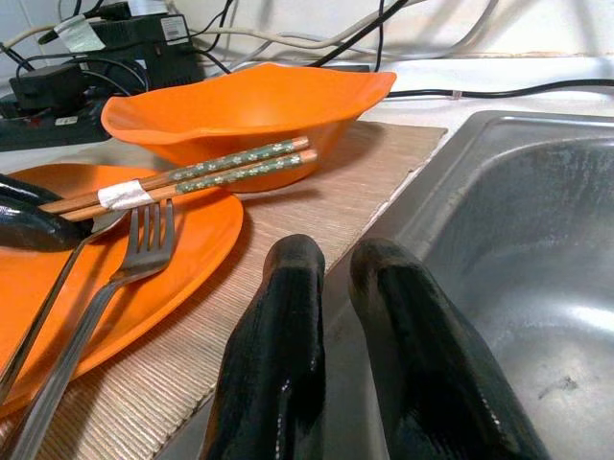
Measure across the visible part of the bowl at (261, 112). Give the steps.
True span: about 16.5 cm
Edge pixels: (102, 121), (372, 106)
Span in the image = sqrt((372 - 102)^2 + (121 - 106)^2) = 270 px
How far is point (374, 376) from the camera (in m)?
0.08
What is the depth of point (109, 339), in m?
0.13
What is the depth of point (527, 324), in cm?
32.9
